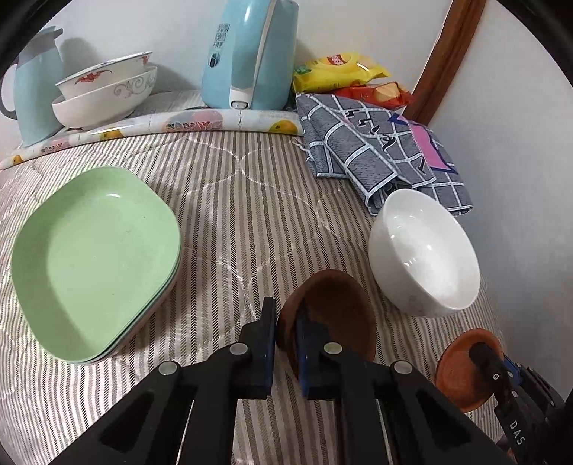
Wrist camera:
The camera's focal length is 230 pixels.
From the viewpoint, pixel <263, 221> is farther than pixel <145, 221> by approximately 53 mm.
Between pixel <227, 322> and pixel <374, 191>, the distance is 170 mm.
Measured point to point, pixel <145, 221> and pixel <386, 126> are 324 mm apart.
